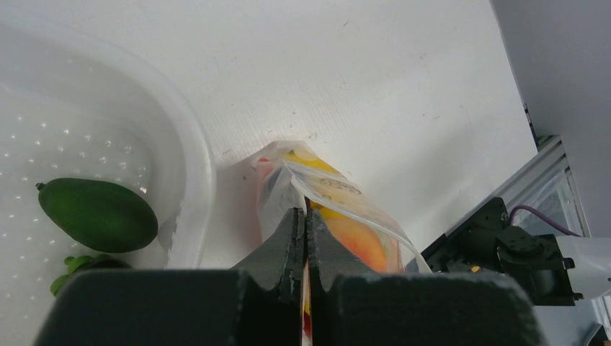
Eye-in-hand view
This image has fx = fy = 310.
### How broad is the green fruit?
[A] 13.4 centimetres
[B] 6.1 centimetres
B

### Tell me the distance from the camera to the green fruit.
[A] 47.4 centimetres
[B] 27.2 centimetres
B

